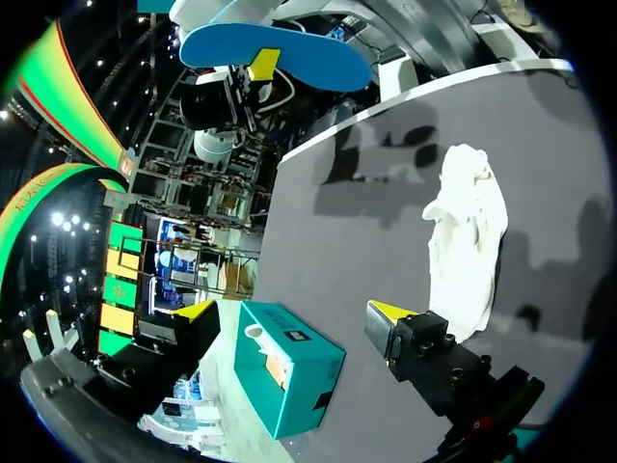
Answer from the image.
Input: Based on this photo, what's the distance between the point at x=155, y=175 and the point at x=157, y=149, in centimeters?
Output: roughly 29.4 centimeters
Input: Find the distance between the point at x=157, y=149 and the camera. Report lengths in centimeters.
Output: roughly 166.9 centimeters
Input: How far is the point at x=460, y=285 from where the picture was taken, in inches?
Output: roughly 6.6 inches
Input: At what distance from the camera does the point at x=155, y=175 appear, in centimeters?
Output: roughly 170.3 centimeters
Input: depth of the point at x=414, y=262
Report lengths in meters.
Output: roughly 0.322 meters
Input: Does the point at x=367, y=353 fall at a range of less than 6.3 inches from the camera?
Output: no
